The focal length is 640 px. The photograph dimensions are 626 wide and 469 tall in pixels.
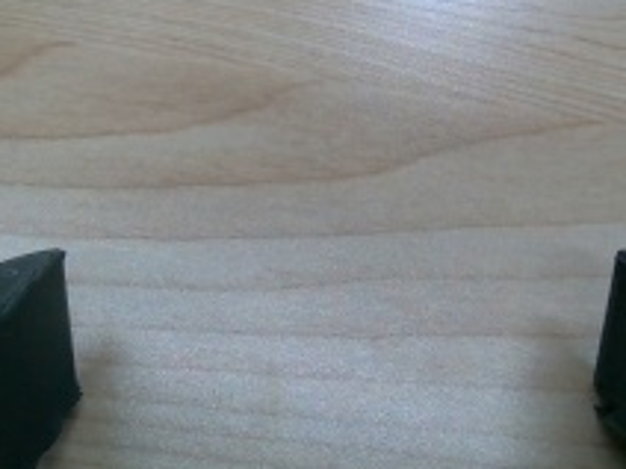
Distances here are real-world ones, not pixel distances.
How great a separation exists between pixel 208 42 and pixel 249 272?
0.055 m

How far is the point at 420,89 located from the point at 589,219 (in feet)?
0.133

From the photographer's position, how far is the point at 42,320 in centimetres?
7.7

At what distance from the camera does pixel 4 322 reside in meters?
0.068

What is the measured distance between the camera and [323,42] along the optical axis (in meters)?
0.136

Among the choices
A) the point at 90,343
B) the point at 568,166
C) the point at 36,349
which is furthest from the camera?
the point at 568,166

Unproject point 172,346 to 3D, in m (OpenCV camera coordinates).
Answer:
(-0.023, 0.018, 0.102)

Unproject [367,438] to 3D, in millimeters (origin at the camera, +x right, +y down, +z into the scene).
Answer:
(8, 31, 97)

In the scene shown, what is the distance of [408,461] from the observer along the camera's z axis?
9.5 cm

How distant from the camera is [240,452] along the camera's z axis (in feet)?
0.311

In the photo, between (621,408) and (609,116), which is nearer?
(621,408)

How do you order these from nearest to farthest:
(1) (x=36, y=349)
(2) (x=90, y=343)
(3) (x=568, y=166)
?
(1) (x=36, y=349) → (2) (x=90, y=343) → (3) (x=568, y=166)

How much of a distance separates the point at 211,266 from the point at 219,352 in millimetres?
15

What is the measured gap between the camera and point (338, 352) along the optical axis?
0.338 ft

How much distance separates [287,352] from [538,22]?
0.302ft

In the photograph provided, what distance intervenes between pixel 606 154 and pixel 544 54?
1.05 inches

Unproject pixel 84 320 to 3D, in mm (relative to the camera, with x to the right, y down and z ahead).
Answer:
(-38, 14, 104)

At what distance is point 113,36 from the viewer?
13.5cm

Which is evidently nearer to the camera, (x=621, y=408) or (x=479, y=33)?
(x=621, y=408)

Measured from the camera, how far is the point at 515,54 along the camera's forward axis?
0.447 ft

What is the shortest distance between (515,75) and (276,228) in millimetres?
61

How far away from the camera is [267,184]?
11.8 cm

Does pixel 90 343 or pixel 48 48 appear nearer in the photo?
pixel 90 343
